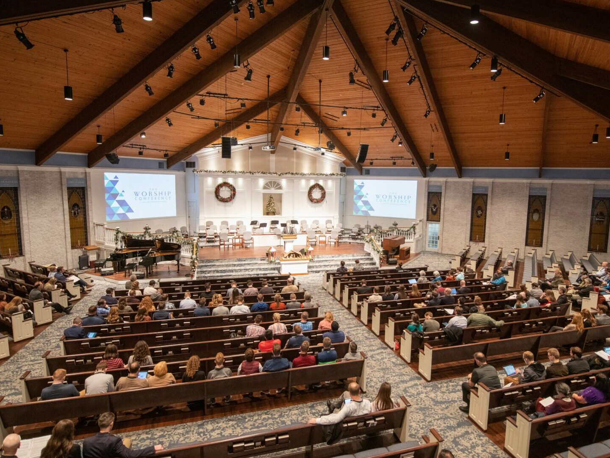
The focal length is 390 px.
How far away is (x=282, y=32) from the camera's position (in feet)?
35.8

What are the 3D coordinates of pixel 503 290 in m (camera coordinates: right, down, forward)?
(5.79, 1.80, 10.93)

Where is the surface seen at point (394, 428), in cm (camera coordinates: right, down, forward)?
(116, 256, 494)

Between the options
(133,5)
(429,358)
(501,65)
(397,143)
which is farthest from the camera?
(397,143)

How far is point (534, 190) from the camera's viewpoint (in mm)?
17140

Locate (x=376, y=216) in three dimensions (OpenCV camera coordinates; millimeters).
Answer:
(4070, -723, 21659)

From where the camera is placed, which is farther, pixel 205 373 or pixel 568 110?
pixel 568 110

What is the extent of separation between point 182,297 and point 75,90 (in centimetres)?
640

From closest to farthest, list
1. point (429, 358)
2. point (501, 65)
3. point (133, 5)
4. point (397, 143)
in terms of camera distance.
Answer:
point (429, 358) → point (133, 5) → point (501, 65) → point (397, 143)

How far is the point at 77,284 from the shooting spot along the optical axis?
12.2 m

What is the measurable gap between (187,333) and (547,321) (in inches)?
292

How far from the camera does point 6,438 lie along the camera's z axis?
3747 mm

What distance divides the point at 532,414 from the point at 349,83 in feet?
40.4

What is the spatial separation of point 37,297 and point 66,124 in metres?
6.06

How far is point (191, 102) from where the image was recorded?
50.4ft

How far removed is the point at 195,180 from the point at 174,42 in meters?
10.6

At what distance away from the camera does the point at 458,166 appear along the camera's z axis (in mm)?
18088

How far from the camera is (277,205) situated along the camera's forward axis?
21364 millimetres

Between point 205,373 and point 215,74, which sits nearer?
point 205,373

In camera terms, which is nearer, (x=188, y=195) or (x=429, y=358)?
(x=429, y=358)

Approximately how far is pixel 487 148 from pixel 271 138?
10.2 metres

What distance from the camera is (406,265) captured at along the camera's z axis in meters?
17.2

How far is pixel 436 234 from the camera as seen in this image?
20.0 m
